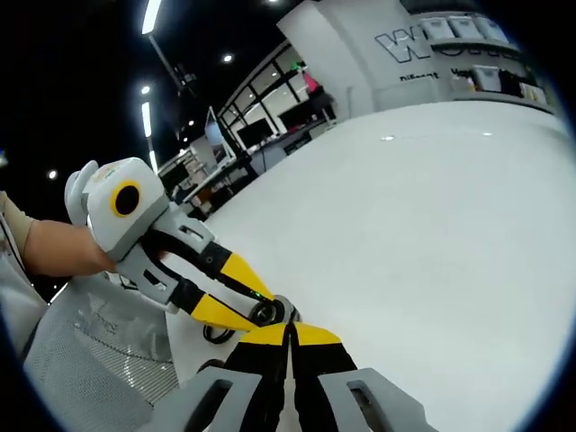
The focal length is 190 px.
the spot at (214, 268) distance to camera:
139mm.
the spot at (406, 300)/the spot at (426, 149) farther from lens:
The spot at (426, 149).
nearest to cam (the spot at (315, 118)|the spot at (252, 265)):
The spot at (252, 265).
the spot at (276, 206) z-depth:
365mm.
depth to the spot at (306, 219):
269mm.
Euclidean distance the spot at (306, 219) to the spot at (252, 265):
98mm.
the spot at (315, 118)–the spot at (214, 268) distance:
2600mm.
